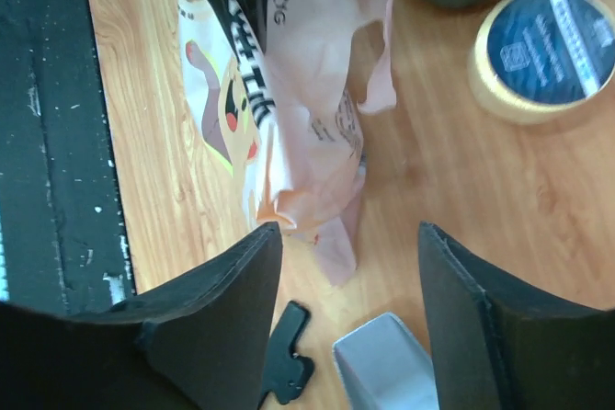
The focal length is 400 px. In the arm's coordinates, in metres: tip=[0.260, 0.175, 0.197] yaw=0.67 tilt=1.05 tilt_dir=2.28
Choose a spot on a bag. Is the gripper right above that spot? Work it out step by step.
Bag: at (269, 21)
Spot straight below the gripper: (356, 245)
Error right in the picture ≈ -0.041 m
Error up in the picture ≈ 0.119 m
Picture right, in the arm's axes = (cos(yaw), sin(yaw)) = (cos(0.67), sin(0.67)) = (0.784, 0.621)
Picture up, in the arm's axes = (-sin(yaw), cos(yaw)) = (-0.621, 0.784)
Move = error right × picture right + error up × picture up = -0.041 × (0.784, 0.621) + 0.119 × (-0.621, 0.784) = (-0.106, 0.068) m
Goal = tip + move = (0.260, 0.175) + (-0.106, 0.068) = (0.154, 0.243) m
Length of the move = √((-0.106)² + 0.068²) = 0.126 m
Lined up (within 0.02 m)? 0.126 ≥ 0.02, so no
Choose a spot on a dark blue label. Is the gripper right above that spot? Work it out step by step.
Dark blue label: at (551, 39)
Spot straight below the gripper: (356, 245)
Error right in the picture ≈ 0.152 m
Error up in the picture ≈ 0.153 m
Picture right, in the arm's axes = (cos(yaw), sin(yaw)) = (cos(0.67), sin(0.67)) = (0.784, 0.621)
Picture up, in the arm's axes = (-sin(yaw), cos(yaw)) = (-0.621, 0.784)
Move = error right × picture right + error up × picture up = 0.152 × (0.784, 0.621) + 0.153 × (-0.621, 0.784) = (0.024, 0.214) m
Goal = tip + move = (0.260, 0.175) + (0.024, 0.214) = (0.284, 0.389) m
Length of the move = √(0.024² + 0.214²) = 0.215 m
Lined up (within 0.02 m)? 0.215 ≥ 0.02, so no
